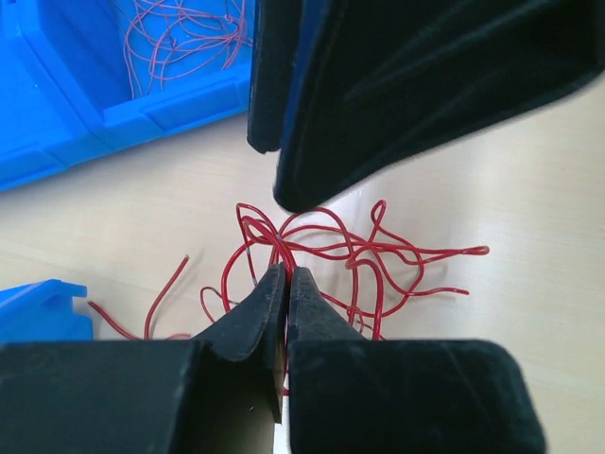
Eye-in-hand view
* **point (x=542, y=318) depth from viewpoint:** 25cm
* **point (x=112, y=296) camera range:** 29cm
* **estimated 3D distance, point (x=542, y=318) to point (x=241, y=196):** 24cm
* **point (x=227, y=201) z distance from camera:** 30cm
